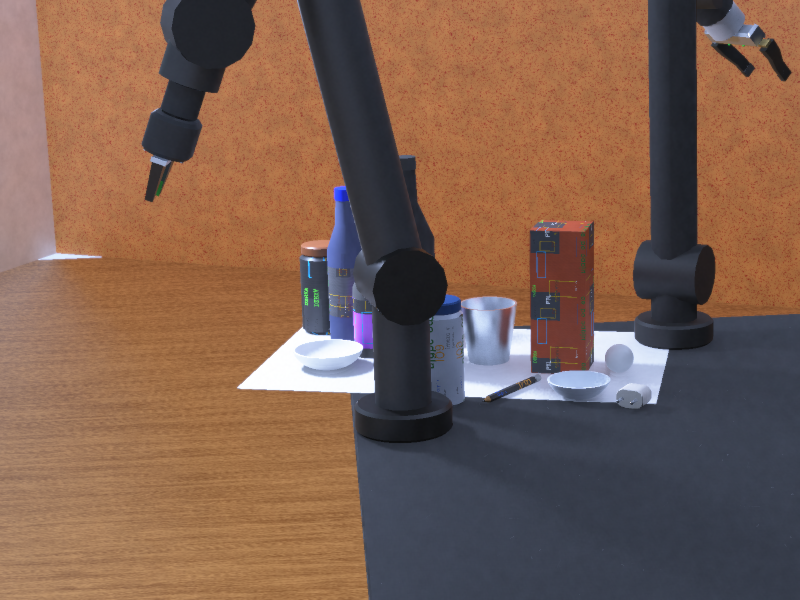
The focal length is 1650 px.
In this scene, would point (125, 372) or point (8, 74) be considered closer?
point (125, 372)

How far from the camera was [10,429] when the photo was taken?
463.2 cm

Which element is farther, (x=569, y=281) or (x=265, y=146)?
(x=265, y=146)

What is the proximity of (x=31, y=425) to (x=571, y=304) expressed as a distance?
274.9 centimetres

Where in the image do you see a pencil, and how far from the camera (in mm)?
(512, 388), 2199 mm

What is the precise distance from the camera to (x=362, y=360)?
2.380 metres

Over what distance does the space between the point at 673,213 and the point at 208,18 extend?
0.824 meters

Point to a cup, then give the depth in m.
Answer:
(488, 329), 2.314 m

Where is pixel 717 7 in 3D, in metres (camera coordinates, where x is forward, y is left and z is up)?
(2.558, -0.493, 0.455)

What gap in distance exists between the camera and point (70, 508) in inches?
157.88

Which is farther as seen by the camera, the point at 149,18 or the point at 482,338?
the point at 149,18

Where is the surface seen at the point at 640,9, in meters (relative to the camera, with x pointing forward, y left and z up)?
(5.677, -0.830, 1.002)

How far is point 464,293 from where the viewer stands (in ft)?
19.832

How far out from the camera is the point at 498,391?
2.181m

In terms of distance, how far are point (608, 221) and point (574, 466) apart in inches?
159.48

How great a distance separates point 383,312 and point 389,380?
0.317 ft

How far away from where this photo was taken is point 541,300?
7.426ft

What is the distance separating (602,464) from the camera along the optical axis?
1.921m

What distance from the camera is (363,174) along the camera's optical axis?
195.3 centimetres
